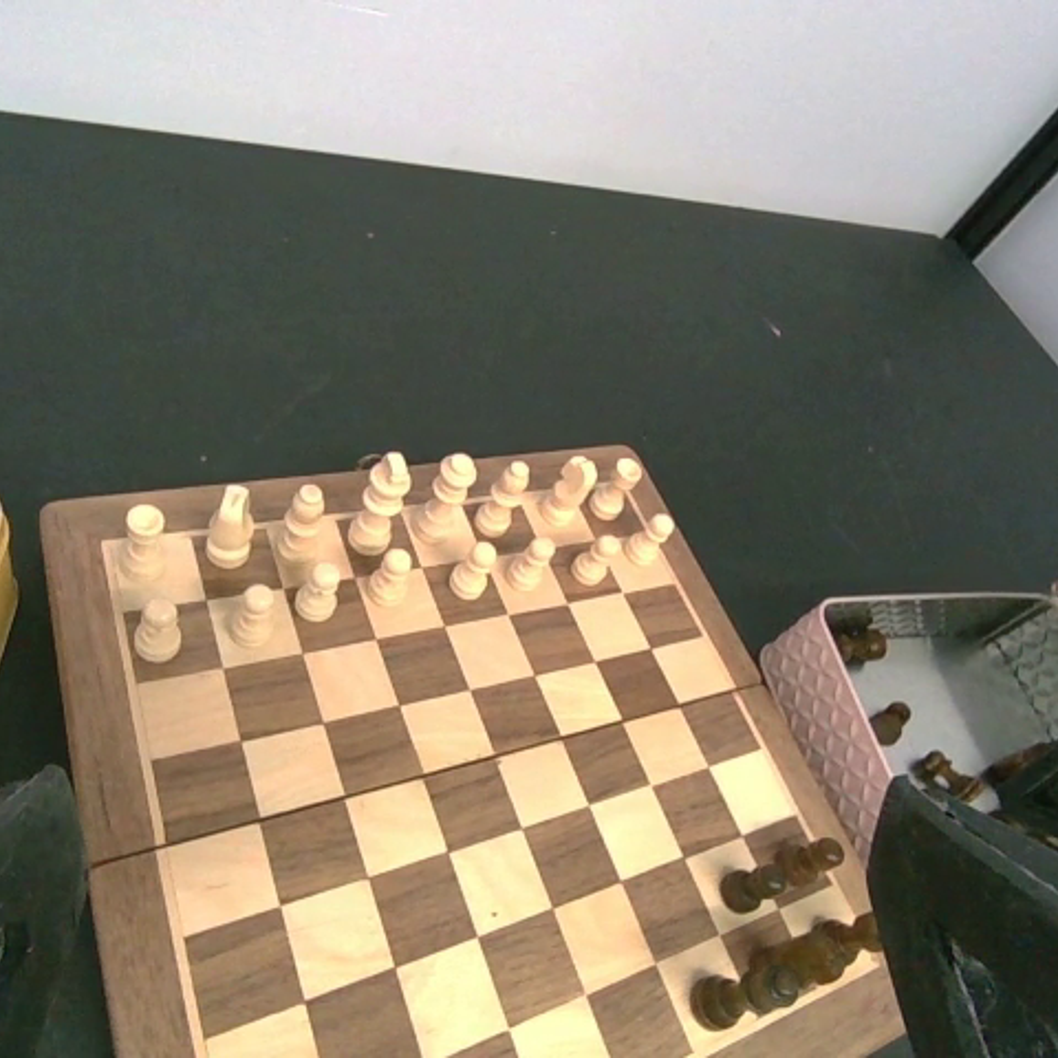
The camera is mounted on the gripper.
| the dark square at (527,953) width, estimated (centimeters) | 2.9 |
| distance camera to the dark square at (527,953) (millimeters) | 297 |
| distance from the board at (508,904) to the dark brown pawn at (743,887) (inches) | 3.6 |
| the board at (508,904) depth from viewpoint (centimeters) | 30.4 |
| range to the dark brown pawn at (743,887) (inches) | 12.8 |
